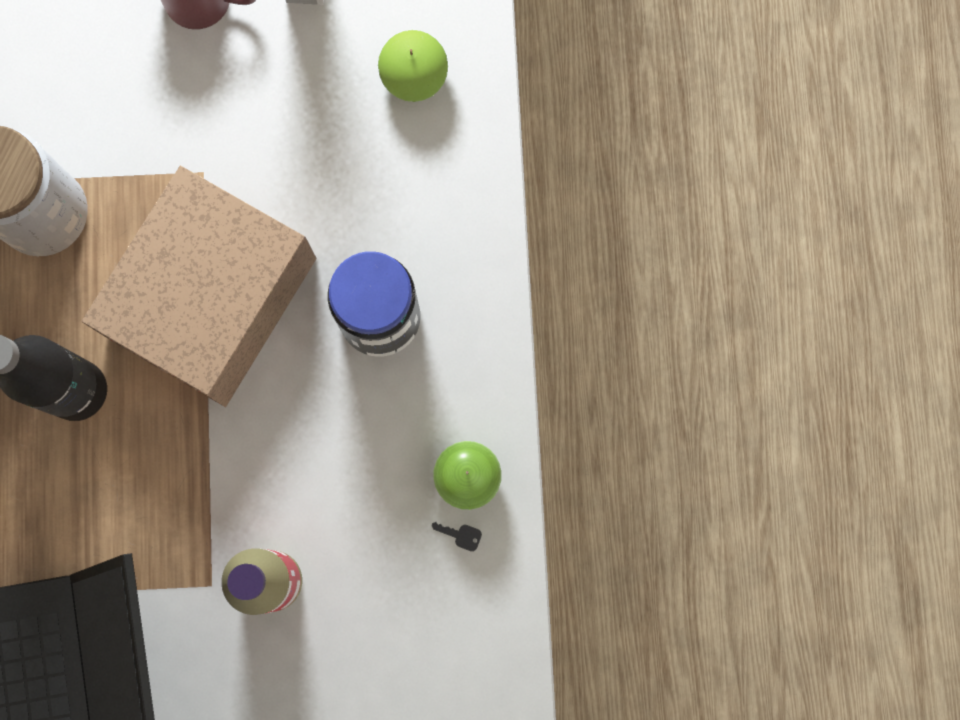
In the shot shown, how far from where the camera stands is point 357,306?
123.2cm

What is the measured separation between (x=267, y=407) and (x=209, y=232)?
18.0 centimetres

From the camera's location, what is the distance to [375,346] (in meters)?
1.289

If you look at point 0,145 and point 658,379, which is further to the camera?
point 658,379

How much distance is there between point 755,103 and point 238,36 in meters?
1.176

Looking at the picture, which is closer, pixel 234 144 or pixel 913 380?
pixel 234 144

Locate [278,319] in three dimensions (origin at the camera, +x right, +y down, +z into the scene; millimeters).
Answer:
(-194, -39, 1354)

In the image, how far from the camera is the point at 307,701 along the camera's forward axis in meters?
1.305

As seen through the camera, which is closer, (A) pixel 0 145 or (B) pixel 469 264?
(A) pixel 0 145

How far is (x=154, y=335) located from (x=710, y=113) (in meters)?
1.327

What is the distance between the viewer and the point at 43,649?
4.266 ft

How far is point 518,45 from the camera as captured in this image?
2.357m

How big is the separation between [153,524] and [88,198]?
0.325 m

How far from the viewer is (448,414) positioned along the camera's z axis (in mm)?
1345

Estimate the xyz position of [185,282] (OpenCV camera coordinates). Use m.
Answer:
(-0.266, -0.070, 1.271)

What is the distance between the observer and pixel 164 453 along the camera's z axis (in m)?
1.339

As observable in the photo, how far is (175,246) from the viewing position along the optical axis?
127.6 centimetres
